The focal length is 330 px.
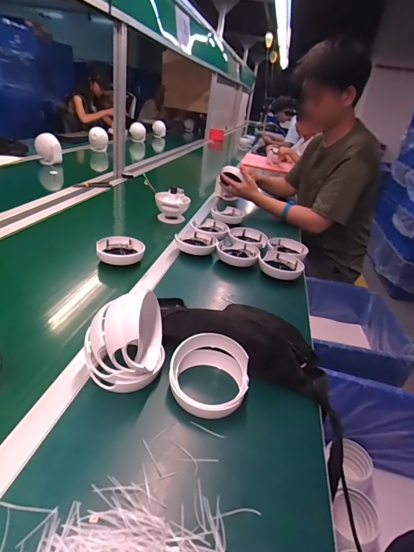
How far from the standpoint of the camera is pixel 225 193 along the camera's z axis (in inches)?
56.77

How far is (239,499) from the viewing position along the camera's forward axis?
377mm

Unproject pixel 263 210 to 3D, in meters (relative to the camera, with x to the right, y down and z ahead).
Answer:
(0.234, -0.268, 1.361)

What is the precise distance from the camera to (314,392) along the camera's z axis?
51.2 cm

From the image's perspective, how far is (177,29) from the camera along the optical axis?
2.004 m

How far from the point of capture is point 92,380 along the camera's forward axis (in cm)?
48.3

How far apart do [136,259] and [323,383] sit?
50.5 centimetres

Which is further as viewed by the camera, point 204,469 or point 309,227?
point 309,227

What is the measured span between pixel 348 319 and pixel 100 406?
1.192 m

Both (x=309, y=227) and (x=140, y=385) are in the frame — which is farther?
(x=309, y=227)

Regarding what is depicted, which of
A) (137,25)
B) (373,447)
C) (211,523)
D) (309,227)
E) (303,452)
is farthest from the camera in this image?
(137,25)

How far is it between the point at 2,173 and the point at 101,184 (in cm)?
63.8

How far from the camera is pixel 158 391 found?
0.493 meters

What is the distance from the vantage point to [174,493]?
0.369 m

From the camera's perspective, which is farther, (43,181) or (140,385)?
(43,181)

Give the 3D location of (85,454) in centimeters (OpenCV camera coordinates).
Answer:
(-14.5, 21.3, 39.6)

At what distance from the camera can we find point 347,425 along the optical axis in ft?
2.836

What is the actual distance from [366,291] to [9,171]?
1741 mm

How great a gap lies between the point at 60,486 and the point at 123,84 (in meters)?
1.525

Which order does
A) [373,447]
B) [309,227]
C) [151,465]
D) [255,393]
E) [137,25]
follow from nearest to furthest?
[151,465]
[255,393]
[373,447]
[309,227]
[137,25]

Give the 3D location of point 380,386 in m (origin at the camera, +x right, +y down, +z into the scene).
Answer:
(0.416, 0.266, 0.794)

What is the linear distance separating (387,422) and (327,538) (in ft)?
1.941

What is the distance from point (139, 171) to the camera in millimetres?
2058
